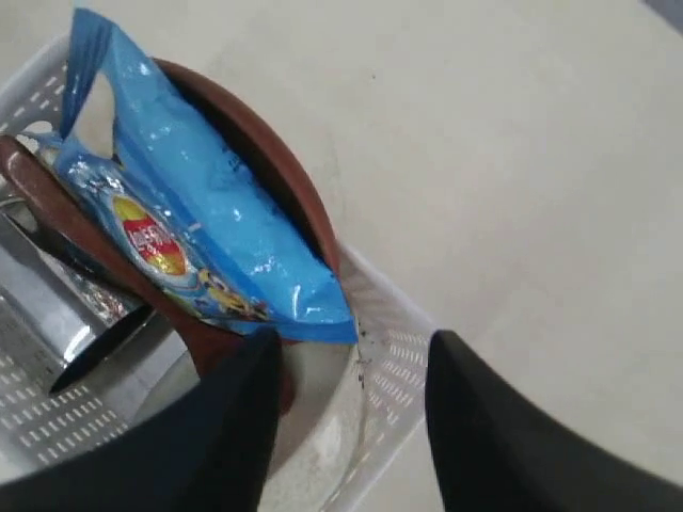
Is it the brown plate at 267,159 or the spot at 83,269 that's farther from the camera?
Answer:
spot at 83,269
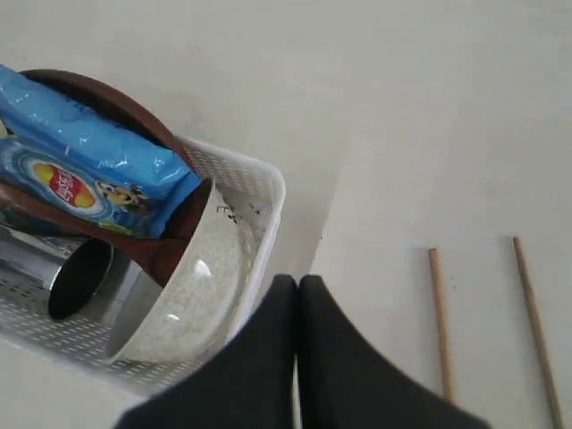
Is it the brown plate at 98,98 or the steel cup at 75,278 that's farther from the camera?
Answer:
steel cup
